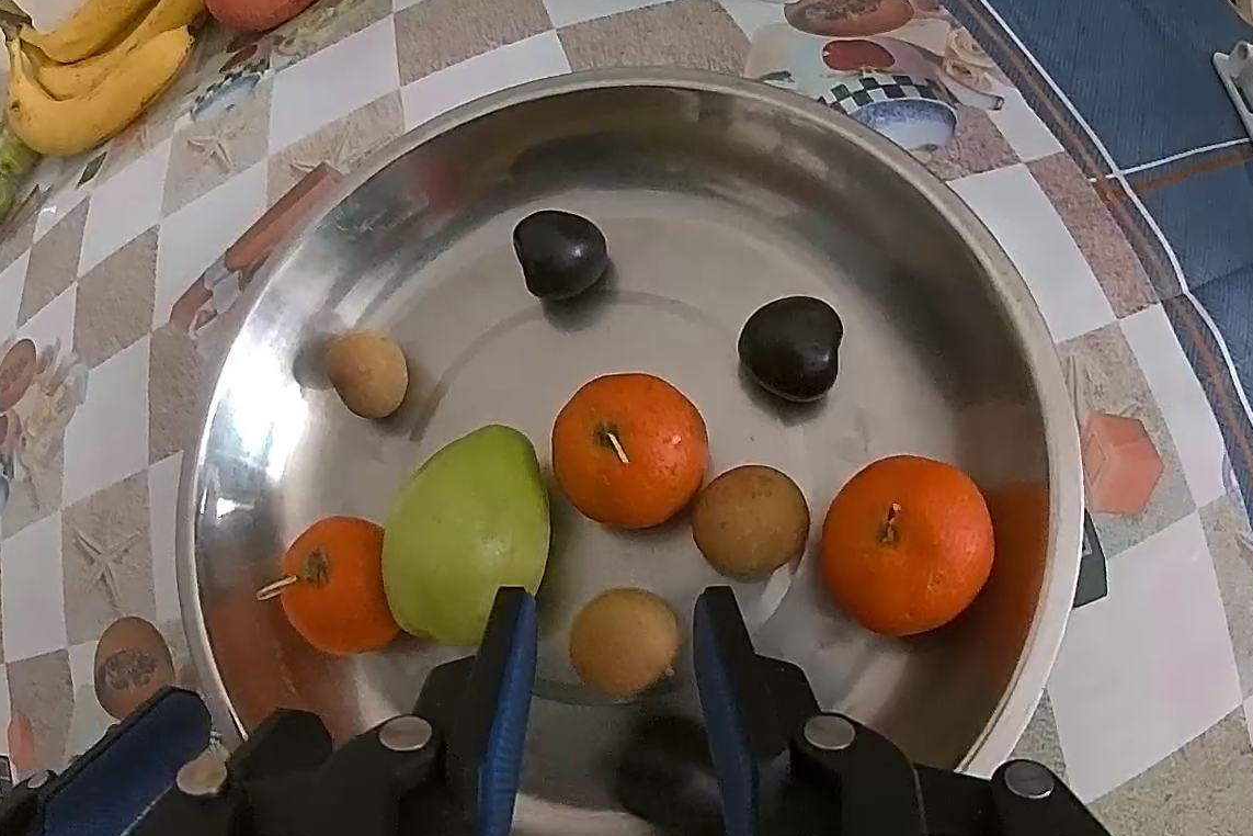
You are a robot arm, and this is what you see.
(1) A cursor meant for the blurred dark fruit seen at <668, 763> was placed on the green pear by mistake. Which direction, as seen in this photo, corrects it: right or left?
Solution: Right.
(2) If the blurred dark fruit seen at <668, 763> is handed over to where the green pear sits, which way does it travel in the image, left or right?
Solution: Left.
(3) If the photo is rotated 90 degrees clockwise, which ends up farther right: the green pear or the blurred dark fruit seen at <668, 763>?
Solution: The green pear.
